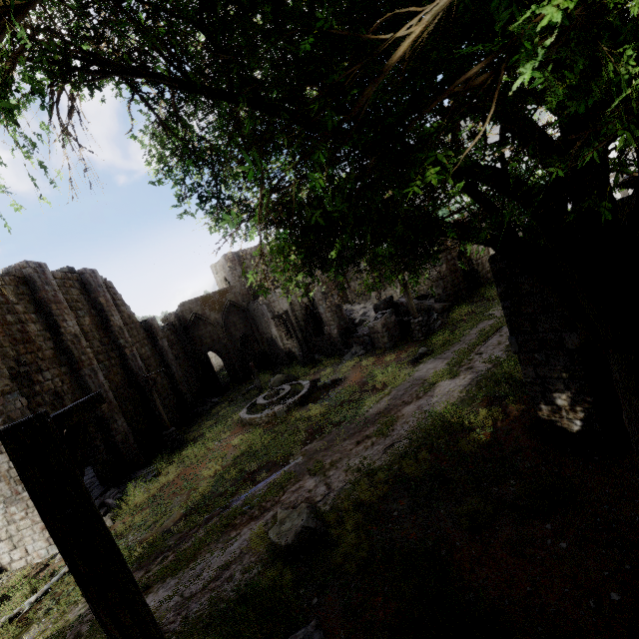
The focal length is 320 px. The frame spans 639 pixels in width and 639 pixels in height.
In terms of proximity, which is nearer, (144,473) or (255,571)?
(255,571)

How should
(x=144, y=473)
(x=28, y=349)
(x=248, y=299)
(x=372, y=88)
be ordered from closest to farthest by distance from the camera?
(x=372, y=88) → (x=28, y=349) → (x=144, y=473) → (x=248, y=299)

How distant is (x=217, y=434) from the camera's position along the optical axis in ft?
57.4

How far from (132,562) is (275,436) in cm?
602

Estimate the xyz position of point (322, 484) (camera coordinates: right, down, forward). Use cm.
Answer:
(10, 487, 942)

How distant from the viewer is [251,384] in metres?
28.4

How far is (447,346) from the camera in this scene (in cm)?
1563

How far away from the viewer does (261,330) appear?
3528 cm

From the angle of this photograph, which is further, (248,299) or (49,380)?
(248,299)

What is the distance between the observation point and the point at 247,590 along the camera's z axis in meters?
6.95

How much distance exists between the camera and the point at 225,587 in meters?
7.32

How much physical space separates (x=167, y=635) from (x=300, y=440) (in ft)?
21.4

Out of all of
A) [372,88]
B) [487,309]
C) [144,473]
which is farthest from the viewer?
[487,309]

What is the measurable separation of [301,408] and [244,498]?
6.02 metres

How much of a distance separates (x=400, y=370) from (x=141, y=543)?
1177cm

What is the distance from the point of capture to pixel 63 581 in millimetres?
10305

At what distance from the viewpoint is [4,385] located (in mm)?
12469

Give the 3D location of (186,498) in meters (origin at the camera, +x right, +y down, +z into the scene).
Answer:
(-5.06, 6.80, 12.12)

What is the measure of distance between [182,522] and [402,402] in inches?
337

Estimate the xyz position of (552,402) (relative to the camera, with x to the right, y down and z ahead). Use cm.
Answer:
(538, 192, 737)

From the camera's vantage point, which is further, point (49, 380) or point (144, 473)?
point (144, 473)

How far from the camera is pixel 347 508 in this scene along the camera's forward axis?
8055 mm

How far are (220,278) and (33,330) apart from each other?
973 inches
